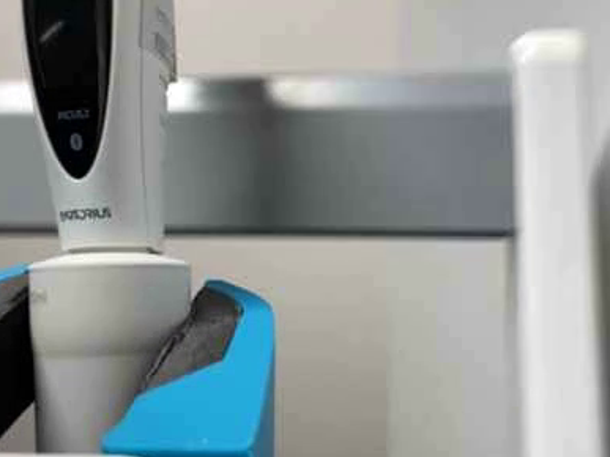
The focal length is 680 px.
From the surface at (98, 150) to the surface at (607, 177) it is 17 cm.
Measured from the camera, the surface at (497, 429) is 30 cm away.
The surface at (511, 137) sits 19 cm from the camera.
